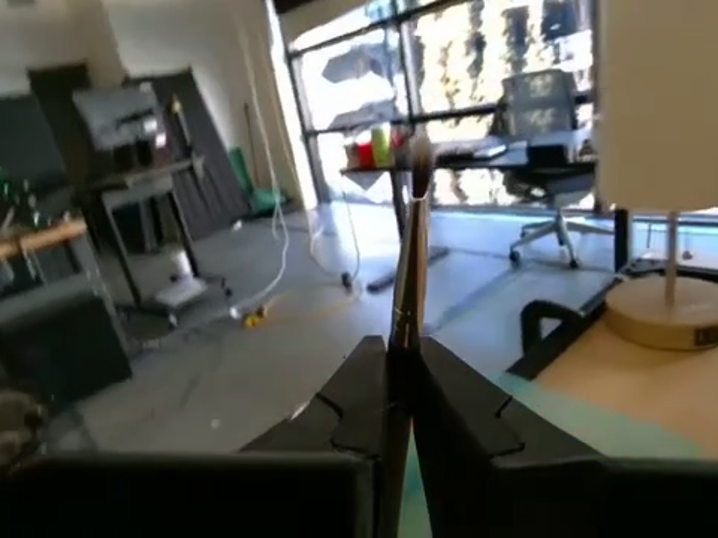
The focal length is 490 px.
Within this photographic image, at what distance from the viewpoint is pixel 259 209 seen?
209.31 inches

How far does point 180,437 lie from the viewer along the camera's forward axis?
1954mm

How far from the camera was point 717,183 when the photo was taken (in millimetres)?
492

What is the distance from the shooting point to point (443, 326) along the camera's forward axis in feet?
8.04

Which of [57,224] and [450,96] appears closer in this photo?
[57,224]

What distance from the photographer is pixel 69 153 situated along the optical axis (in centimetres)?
350.0

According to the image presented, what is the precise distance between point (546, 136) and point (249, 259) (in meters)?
2.70

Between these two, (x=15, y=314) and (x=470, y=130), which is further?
(x=470, y=130)

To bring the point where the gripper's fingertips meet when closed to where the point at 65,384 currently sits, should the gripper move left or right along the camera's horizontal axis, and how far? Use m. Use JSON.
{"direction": "left", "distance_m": 1.439}

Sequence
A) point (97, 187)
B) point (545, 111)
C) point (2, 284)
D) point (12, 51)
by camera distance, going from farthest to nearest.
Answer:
point (12, 51)
point (545, 111)
point (97, 187)
point (2, 284)

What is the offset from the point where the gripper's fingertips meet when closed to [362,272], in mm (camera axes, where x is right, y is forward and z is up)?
(15, 3211, -6)

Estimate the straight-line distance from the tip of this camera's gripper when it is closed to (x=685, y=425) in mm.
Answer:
471

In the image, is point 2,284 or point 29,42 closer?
point 2,284

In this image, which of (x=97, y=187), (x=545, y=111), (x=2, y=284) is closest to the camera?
(x=2, y=284)

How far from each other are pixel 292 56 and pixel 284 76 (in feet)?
0.70

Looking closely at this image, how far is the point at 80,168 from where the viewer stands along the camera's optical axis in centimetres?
325.5

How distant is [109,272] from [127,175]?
71.0 cm

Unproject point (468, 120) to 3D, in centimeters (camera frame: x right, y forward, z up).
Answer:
(86.9, 386.2, 118.0)

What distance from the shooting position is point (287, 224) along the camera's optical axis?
196.04 inches

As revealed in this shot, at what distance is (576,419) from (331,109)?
15.449 ft

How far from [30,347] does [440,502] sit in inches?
104.48

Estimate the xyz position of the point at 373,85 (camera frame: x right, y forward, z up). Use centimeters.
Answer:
(12.3, 433.4, 163.5)

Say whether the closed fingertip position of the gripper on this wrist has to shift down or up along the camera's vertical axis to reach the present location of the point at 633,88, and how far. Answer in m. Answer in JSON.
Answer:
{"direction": "up", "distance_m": 0.204}

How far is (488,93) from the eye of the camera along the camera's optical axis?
12.088ft

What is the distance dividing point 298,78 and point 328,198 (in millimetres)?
1242

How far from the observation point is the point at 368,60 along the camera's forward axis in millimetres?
4275

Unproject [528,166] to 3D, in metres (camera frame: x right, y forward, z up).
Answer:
(0.711, 2.045, 0.430)
